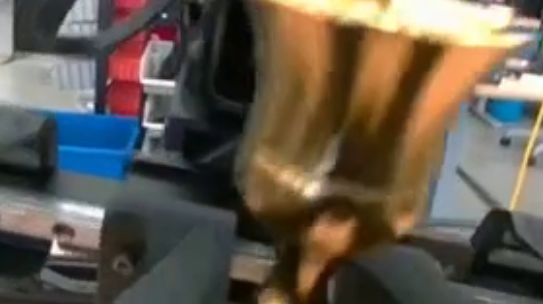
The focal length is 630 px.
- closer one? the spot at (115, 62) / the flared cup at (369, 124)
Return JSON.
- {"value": "flared cup at (369, 124)"}
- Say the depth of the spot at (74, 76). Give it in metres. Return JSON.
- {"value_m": 2.748}
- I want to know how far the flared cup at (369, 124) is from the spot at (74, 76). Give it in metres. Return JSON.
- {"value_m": 2.829}
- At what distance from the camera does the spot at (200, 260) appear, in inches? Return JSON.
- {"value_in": 3.6}
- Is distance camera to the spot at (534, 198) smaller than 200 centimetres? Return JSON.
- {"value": false}
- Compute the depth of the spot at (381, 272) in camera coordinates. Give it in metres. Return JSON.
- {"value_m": 0.088}
